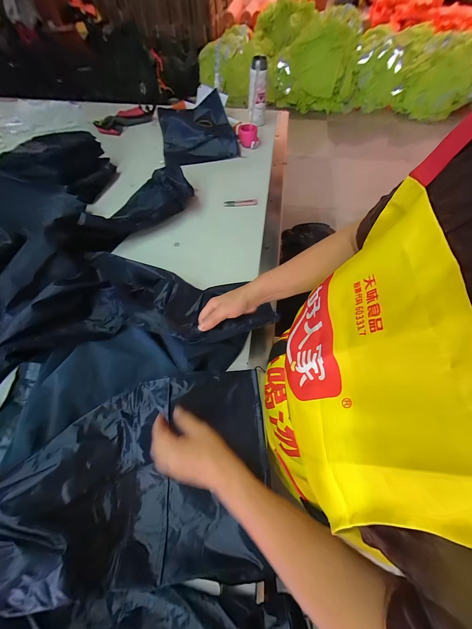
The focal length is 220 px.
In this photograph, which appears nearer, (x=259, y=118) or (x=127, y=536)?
(x=127, y=536)

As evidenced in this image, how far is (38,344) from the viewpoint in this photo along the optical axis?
430mm

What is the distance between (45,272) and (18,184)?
357 mm

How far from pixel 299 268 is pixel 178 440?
0.317m

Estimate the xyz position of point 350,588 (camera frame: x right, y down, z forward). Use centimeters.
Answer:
(10.3, 24.7, 19.8)

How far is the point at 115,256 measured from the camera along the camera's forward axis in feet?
1.671

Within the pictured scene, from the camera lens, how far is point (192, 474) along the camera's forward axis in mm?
278

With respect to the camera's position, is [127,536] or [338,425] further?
[127,536]

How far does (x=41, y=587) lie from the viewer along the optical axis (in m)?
0.259

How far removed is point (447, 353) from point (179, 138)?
1.008m

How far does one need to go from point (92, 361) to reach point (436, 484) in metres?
0.513

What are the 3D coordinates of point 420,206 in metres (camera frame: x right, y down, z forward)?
(0.158, -0.093, 0.188)

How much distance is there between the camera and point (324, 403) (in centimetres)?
20.6

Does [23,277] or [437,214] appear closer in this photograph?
[437,214]

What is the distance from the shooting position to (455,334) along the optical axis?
13.8cm

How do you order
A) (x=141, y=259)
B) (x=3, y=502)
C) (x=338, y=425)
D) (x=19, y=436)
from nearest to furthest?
1. (x=338, y=425)
2. (x=3, y=502)
3. (x=19, y=436)
4. (x=141, y=259)

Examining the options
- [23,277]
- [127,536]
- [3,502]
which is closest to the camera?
[3,502]

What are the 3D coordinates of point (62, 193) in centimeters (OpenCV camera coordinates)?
(-49.3, -34.3, 62.3)

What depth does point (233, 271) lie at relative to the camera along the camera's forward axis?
2.422 feet

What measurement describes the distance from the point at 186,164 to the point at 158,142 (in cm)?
20.4

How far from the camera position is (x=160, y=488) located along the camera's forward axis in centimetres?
35.2

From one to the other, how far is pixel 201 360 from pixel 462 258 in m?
0.377

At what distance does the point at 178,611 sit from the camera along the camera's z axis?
0.916 feet
